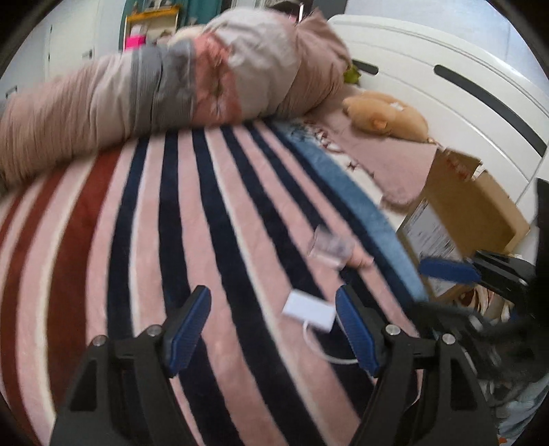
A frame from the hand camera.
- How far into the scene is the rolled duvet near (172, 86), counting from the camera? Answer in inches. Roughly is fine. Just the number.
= 13
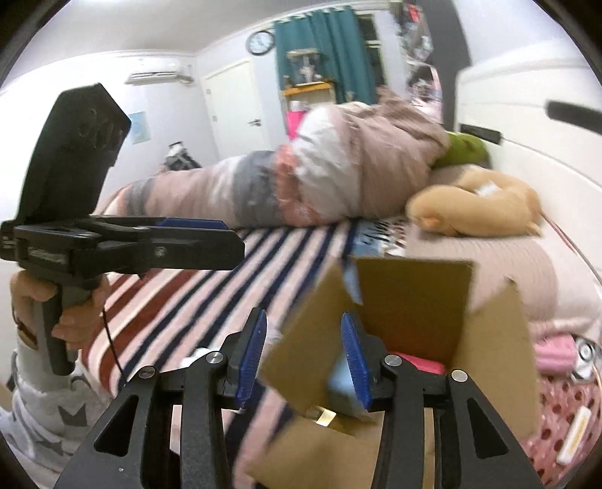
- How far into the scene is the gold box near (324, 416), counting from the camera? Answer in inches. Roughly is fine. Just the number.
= 7
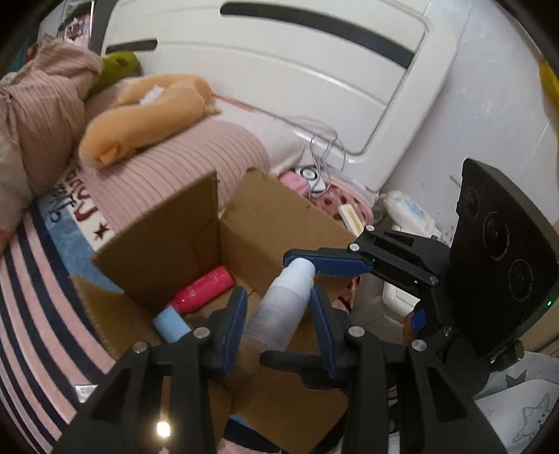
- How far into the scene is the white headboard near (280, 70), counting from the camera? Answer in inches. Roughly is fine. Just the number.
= 17
